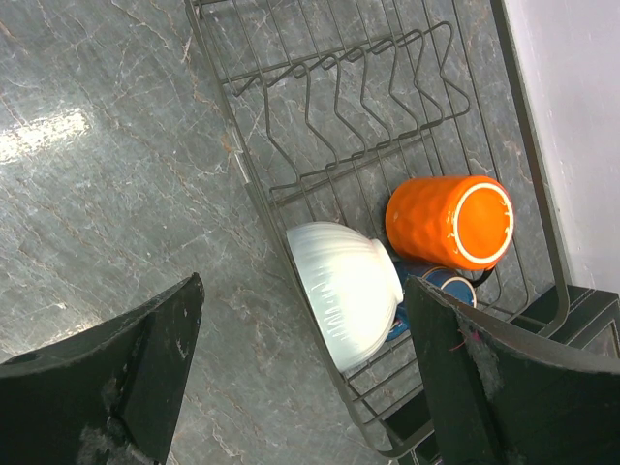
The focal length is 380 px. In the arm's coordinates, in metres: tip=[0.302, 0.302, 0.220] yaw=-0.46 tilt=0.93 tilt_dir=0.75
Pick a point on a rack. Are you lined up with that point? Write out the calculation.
Rack: pixel (350, 99)
Going straight down, the gripper lands at: (205, 254)
Error right in the image ≈ 0.145 m
Error up in the image ≈ 0.153 m
Image right, in the arm's axes = (cos(yaw), sin(yaw)) = (cos(-0.46), sin(-0.46)) = (0.896, -0.444)
Image up, in the arm's axes = (-sin(yaw), cos(yaw)) = (0.444, 0.896)
Move = error right × image right + error up × image up = 0.145 × (0.896, -0.444) + 0.153 × (0.444, 0.896) = (0.198, 0.073) m
New position = tip + move = (0.302, 0.302) + (0.198, 0.073) = (0.500, 0.375) m
Length of the move = √(0.198² + 0.073²) = 0.211 m
Lined up (within 0.02 m)? 0.211 ≥ 0.02, so no
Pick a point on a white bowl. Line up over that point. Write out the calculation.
White bowl: pixel (350, 278)
Going straight down, the gripper lands at: (205, 254)
Error right in the image ≈ 0.072 m
Error up in the image ≈ -0.011 m
Image right, in the arm's axes = (cos(yaw), sin(yaw)) = (cos(-0.46), sin(-0.46)) = (0.896, -0.444)
Image up, in the arm's axes = (-sin(yaw), cos(yaw)) = (0.444, 0.896)
Move = error right × image right + error up × image up = 0.072 × (0.896, -0.444) + (-0.011) × (0.444, 0.896) = (0.060, -0.042) m
New position = tip + move = (0.302, 0.302) + (0.060, -0.042) = (0.362, 0.260) m
Length of the move = √(0.060² + (-0.042)²) = 0.073 m
Already lined up (within 0.02 m)? 0.073 ≥ 0.02, so no
